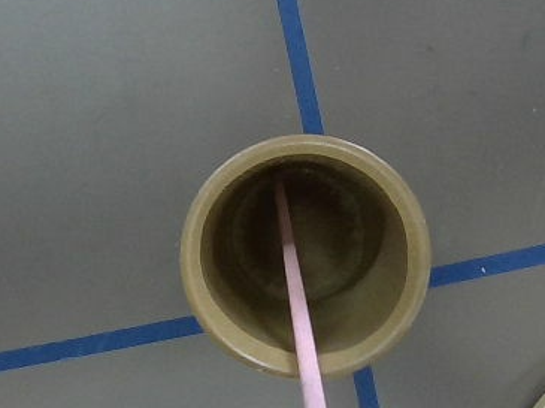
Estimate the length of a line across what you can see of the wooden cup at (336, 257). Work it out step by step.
Physical size: about 8.1 cm
Endpoints: (181, 251), (430, 261)
Size in the image = sqrt((430 - 181)^2 + (261 - 251)^2) = 249 px
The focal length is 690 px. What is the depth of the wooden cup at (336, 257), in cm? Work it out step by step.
Depth = focal length * physical size / size in the image = 690 * 8.1 / 249 = 22.4 cm
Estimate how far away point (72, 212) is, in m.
0.357
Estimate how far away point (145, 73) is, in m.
0.356
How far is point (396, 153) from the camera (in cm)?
35.1
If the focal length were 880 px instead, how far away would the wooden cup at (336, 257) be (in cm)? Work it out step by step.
Depth = focal length * physical size / size in the image = 880 * 8.1 / 249 = 28.6 cm
